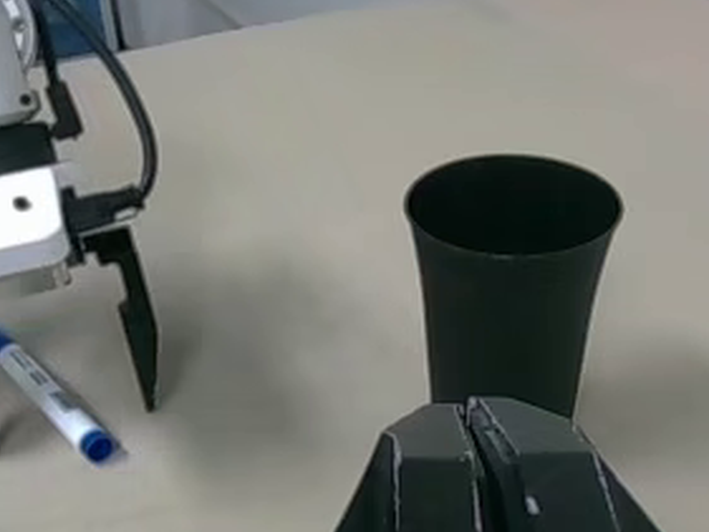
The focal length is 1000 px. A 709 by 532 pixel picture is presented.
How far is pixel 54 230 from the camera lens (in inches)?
14.66

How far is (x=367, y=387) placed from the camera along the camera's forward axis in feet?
1.520

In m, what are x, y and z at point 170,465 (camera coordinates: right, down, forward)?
(-0.079, 0.087, 0.426)

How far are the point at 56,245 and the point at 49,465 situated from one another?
11.2 centimetres

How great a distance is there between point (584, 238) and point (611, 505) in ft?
1.060

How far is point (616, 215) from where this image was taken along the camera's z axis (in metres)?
0.365

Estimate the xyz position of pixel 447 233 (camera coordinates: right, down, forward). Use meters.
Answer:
(0.038, -0.012, 0.405)

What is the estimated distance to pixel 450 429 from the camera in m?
0.084

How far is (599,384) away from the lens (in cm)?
45.4

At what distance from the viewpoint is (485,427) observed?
8.5 centimetres

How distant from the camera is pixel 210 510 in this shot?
1.320ft

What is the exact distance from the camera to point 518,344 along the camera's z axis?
0.371 metres

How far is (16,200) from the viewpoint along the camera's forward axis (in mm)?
385

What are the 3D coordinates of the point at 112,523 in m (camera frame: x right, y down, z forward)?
(-0.098, 0.105, 0.398)
